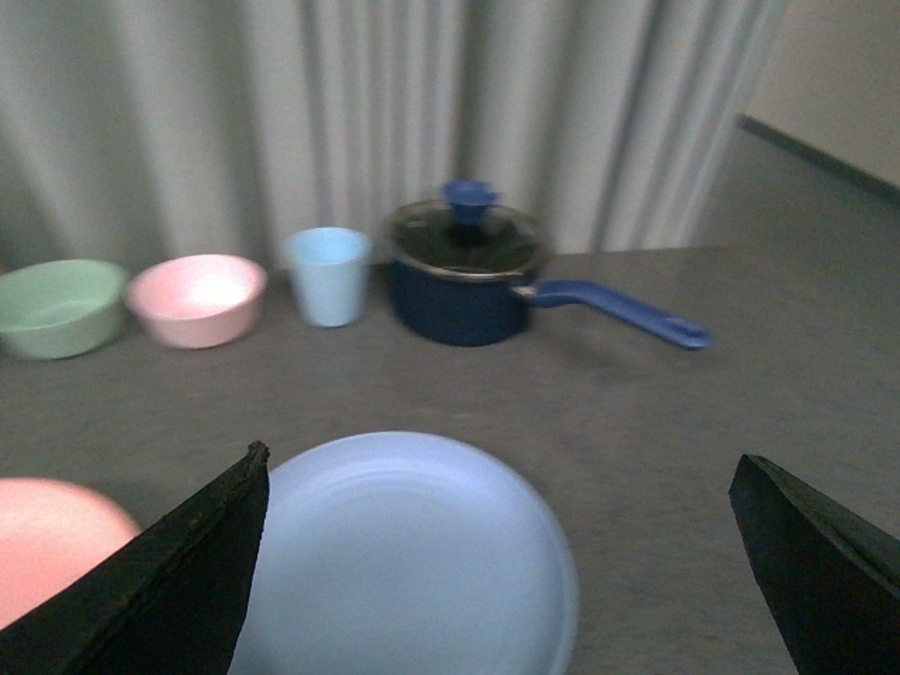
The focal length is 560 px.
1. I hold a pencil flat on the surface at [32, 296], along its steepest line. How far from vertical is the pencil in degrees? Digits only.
31
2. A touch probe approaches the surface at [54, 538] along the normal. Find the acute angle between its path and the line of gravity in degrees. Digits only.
31
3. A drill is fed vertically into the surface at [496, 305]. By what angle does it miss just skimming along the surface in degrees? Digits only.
3
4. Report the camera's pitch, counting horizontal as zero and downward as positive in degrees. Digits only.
37
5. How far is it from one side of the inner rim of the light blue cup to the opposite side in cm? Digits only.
7.4
